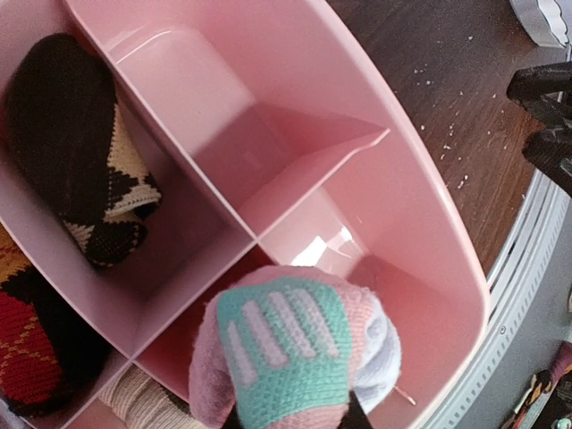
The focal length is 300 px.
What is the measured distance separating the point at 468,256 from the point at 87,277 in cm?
15.7

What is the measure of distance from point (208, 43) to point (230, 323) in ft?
0.477

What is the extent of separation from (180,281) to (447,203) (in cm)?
11.3

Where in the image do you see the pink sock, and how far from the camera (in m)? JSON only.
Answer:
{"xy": [286, 348], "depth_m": 0.064}

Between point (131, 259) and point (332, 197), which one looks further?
point (332, 197)

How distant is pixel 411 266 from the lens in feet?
0.527

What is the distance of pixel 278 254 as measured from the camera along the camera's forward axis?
0.562 ft

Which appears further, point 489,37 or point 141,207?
point 489,37

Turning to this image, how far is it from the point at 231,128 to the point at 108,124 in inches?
3.00

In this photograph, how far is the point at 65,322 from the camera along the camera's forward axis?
0.273 ft

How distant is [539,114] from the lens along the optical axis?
9.9 cm

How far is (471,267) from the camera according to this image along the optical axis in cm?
11.7

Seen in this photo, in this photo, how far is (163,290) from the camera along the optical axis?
13.0 cm

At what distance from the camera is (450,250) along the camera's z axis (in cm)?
12.1

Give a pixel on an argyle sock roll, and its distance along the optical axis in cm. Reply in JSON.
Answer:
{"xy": [80, 152], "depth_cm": 8.2}

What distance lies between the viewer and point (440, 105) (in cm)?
21.3

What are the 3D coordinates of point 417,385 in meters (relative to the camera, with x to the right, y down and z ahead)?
(0.063, 0.082, 0.129)

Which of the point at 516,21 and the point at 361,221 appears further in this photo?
the point at 516,21

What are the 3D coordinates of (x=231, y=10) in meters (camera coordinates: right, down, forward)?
(-0.027, -0.093, 0.107)
